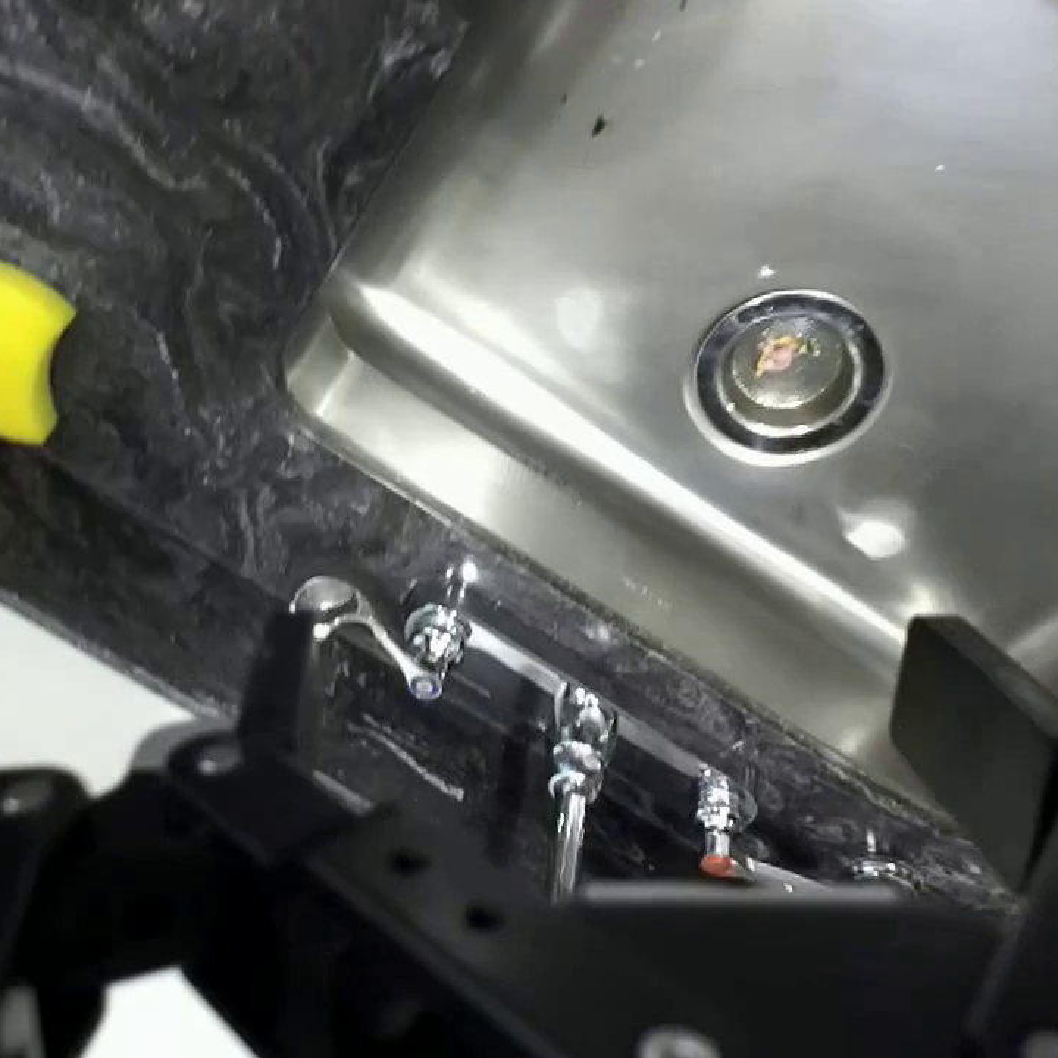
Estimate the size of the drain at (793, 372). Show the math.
Real size ≈ 10.8 cm
Edge pixels: (695, 372), (882, 372)
Size in the image = 882 - 695 = 187 px
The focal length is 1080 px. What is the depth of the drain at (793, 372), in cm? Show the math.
Depth = focal length · real size / size in the image = 1080 · 10.8 / 187 = 62.4 cm
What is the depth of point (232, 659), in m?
0.614
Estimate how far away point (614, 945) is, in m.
0.080
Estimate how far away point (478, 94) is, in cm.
56.0
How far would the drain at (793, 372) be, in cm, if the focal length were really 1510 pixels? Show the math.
Depth = focal length · real size / size in the image = 1510 · 10.8 / 187 = 87.2 cm
